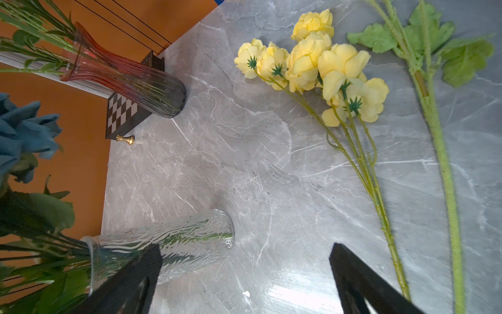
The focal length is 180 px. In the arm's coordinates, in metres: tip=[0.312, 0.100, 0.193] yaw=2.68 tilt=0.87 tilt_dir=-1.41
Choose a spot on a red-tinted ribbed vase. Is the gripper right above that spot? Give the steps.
Red-tinted ribbed vase: pixel (154, 88)
Going straight down, the gripper lands at: (321, 217)
Offset right in the image ≈ -0.325 m
Offset up in the image ≈ 0.244 m
Image right, in the arm's axes = (cos(yaw), sin(yaw)) = (cos(2.68), sin(2.68)) = (-0.895, 0.445)
Image up, in the arm's axes = (-sin(yaw), cos(yaw)) = (-0.445, -0.895)
Move = offset right × image right + offset up × image up = -0.325 × (-0.895, 0.445) + 0.244 × (-0.445, -0.895) = (0.182, -0.363) m
Goal = tip + move = (0.312, 0.100) + (0.182, -0.363) = (0.494, -0.263) m
Length of the move = √(0.182² + (-0.363)²) = 0.406 m
Lined up (within 0.02 m)? 0.406 ≥ 0.02, so no
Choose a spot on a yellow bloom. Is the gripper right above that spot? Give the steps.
Yellow bloom: pixel (312, 22)
Going straight down, the gripper lands at: (321, 217)
Offset right in the image ≈ 0.017 m, ignoring height (the point only appears left of the landing spot because of the viewpoint)
Offset up in the image ≈ 0.247 m
Image right, in the arm's axes = (cos(yaw), sin(yaw)) = (cos(2.68), sin(2.68)) = (-0.895, 0.445)
Image up, in the arm's axes = (-sin(yaw), cos(yaw)) = (-0.445, -0.895)
Move = offset right × image right + offset up × image up = 0.017 × (-0.895, 0.445) + 0.247 × (-0.445, -0.895) = (-0.125, -0.214) m
Goal = tip + move = (0.312, 0.100) + (-0.125, -0.214) = (0.187, -0.114) m
Length of the move = √((-0.125)² + (-0.214)²) = 0.248 m
Lined up (within 0.02 m)? 0.248 ≥ 0.02, so no
